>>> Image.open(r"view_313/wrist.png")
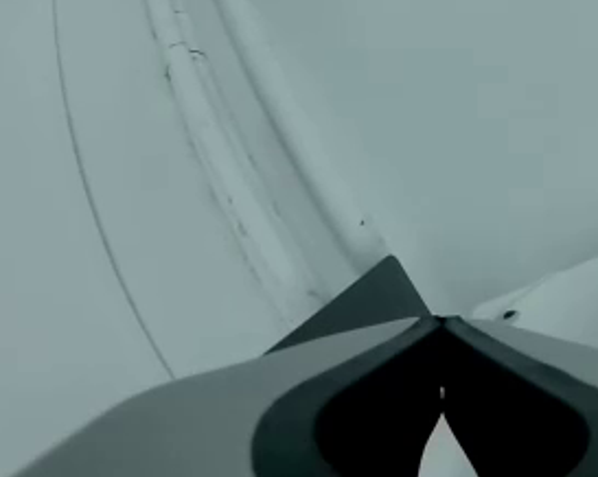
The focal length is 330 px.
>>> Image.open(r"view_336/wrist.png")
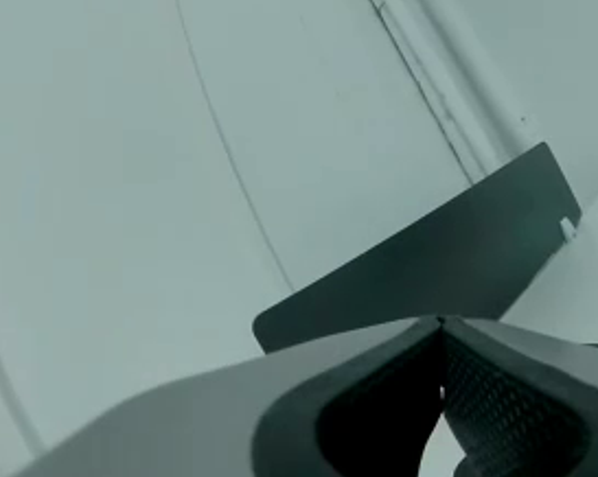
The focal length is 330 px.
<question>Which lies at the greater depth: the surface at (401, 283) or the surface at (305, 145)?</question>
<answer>Farther: the surface at (305, 145)</answer>
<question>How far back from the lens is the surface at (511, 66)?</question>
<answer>Roughly 796 mm.</answer>
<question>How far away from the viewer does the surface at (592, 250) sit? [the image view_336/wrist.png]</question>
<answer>The surface at (592, 250) sits about 516 mm away.</answer>
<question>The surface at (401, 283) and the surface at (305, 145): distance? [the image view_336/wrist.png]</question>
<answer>320 mm</answer>
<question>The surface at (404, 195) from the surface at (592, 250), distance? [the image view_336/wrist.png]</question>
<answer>Around 431 mm, point to point.</answer>
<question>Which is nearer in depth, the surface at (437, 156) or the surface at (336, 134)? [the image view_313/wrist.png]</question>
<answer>The surface at (437, 156) is nearer the lens.</answer>
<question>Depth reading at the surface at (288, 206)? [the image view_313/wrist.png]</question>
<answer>Approximately 737 mm.</answer>
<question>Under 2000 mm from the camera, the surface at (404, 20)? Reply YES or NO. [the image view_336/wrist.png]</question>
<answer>YES</answer>
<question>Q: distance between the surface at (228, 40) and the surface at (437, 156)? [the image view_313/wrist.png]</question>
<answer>614 mm</answer>
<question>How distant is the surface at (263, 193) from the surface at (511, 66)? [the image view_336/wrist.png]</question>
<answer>About 862 mm, straight-line.</answer>
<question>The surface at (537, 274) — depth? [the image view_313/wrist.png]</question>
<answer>636 mm or so.</answer>
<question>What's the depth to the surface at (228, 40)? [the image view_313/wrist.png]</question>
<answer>That's 804 mm.</answer>
